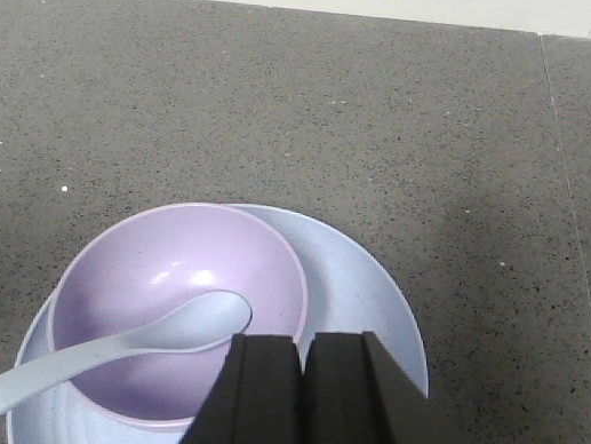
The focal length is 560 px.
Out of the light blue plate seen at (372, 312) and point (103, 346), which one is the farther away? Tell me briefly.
Probably the light blue plate seen at (372, 312).
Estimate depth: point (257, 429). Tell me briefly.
About 8.0 centimetres.
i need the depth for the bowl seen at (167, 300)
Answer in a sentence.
I'd say 34.8 centimetres.
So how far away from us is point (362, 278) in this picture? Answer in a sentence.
That's 35.2 centimetres.
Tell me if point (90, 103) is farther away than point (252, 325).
yes
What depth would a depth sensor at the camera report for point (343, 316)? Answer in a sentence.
The depth is 34.5 centimetres.
